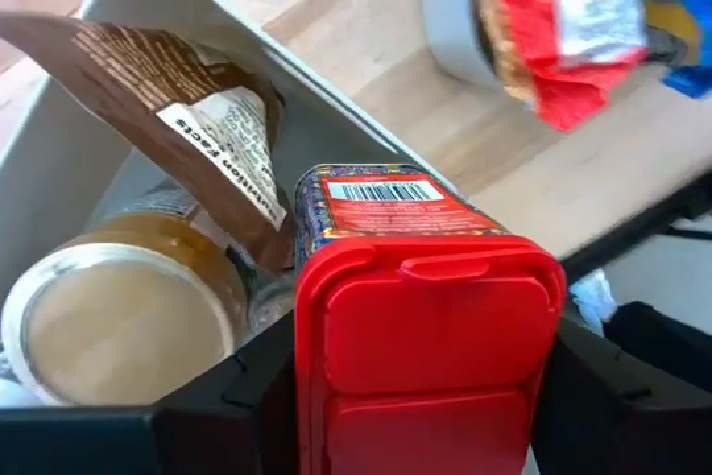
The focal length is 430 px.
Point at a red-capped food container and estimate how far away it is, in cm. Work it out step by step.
Position in the image: (433, 292)
Edge pixels: (296, 319), (557, 319)
Size in pixels = 557 - 296 = 261 px
True size ≈ 4.4 cm
Depth = focal length · true size / size in pixels = 430 · 4.4 / 261 = 7.2 cm
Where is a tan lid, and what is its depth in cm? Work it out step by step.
Position in the image: (121, 330)
Edge pixels: (4, 324), (228, 324)
Size in pixels = 228 - 4 = 224 px
True size ≈ 5.8 cm
Depth = focal length · true size / size in pixels = 430 · 5.8 / 224 = 11.1 cm
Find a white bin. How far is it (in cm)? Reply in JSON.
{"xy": [69, 169], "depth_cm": 15.5}
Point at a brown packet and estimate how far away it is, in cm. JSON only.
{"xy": [191, 107], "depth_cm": 11.1}
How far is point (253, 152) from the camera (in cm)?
12.7
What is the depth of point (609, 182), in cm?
23.5
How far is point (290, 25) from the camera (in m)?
0.19
